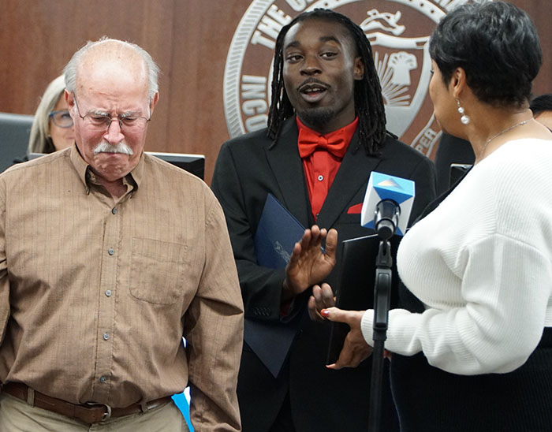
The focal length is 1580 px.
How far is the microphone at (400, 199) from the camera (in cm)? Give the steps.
Edges: (387, 174), (374, 230)
Physical size across the line of sight ≈ 9.2 cm
Size in pixels = √((387 − 374)² + (230 − 174)²) = 57 px
Distance = focal length × physical size ÷ size in pixels = 1580 × 9.2 ÷ 57 = 255.0 cm
